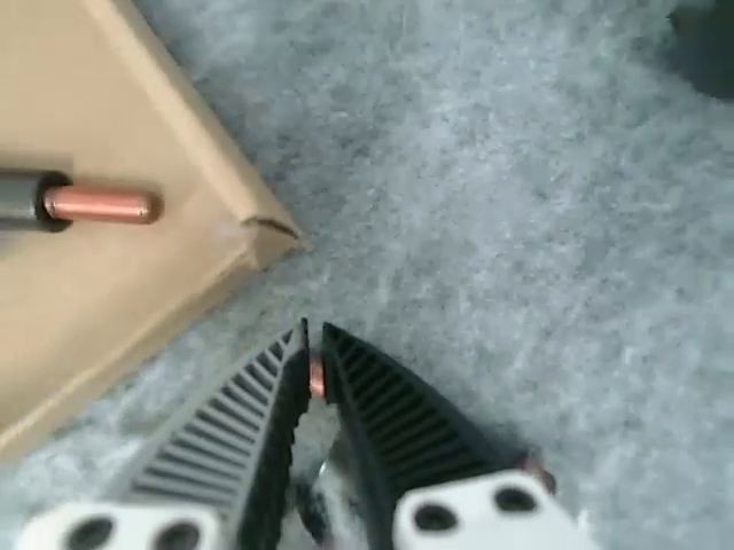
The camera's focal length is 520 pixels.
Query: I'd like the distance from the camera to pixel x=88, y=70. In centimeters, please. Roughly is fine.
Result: roughly 15 centimeters
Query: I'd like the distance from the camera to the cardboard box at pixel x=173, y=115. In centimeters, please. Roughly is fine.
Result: roughly 11 centimeters
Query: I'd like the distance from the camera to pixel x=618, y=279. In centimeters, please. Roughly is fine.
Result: roughly 13 centimeters
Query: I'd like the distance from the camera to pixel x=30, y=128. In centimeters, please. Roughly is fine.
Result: roughly 15 centimeters
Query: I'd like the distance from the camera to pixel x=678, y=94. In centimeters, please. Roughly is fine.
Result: roughly 13 centimeters
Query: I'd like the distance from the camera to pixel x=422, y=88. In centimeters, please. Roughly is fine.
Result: roughly 14 centimeters
